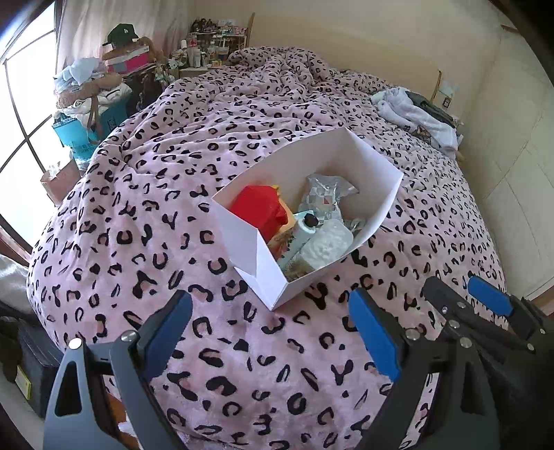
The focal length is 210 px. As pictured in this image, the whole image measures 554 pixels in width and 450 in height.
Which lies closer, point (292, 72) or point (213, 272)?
point (213, 272)

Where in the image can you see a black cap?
(121, 33)

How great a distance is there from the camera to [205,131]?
0.528 meters

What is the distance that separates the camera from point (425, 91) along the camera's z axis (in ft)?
3.691

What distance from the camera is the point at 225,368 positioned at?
252mm

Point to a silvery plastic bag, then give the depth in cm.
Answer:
[325,193], 30.4 cm

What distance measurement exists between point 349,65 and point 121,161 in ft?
5.458

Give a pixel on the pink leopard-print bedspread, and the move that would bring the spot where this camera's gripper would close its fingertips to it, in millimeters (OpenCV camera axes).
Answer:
(172, 207), offset (-188, -82, 247)

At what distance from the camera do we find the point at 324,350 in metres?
0.289

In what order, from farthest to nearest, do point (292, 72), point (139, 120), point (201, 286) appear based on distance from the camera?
point (292, 72)
point (139, 120)
point (201, 286)

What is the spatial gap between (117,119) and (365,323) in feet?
4.287

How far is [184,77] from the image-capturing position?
1.270 metres

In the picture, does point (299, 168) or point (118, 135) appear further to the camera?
point (118, 135)

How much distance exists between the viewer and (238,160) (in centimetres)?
47.0

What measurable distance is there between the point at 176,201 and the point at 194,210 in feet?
0.140

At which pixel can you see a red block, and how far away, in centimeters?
[256, 207], 20.5 centimeters

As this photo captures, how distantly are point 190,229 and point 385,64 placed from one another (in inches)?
71.32

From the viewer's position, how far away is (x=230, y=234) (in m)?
0.222

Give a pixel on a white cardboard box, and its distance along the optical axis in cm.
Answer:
[249,238], 19.8 cm

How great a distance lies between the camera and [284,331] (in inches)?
11.96

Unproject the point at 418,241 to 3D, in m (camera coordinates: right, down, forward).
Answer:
(0.342, 0.022, 0.410)

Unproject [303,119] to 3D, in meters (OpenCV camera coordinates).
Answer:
(0.111, -0.382, 0.646)
